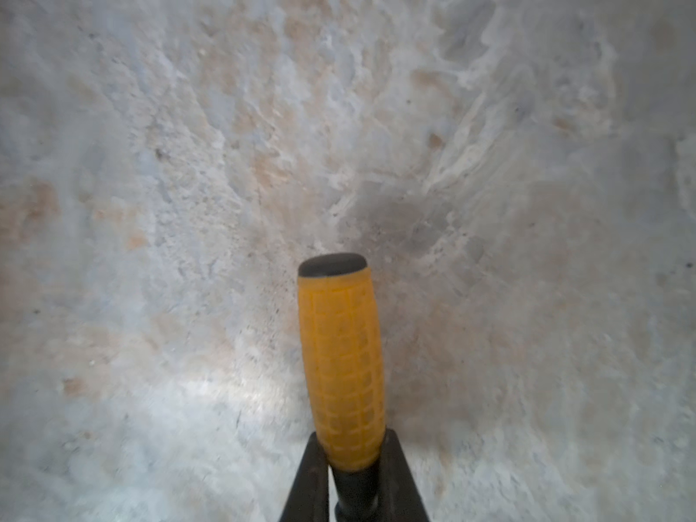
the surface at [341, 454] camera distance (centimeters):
7.5
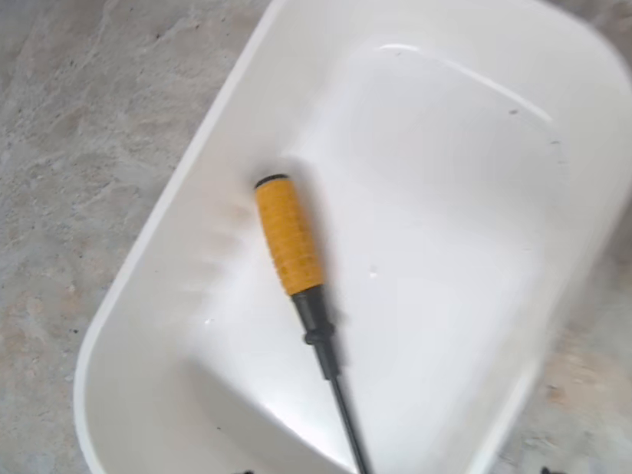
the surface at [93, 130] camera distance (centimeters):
33.9
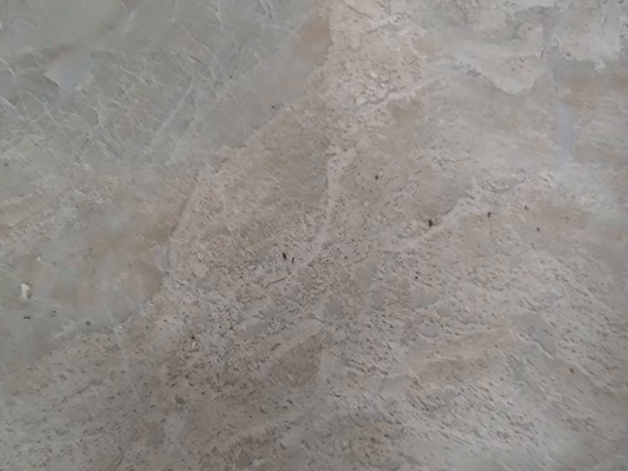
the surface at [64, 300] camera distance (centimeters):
18.3
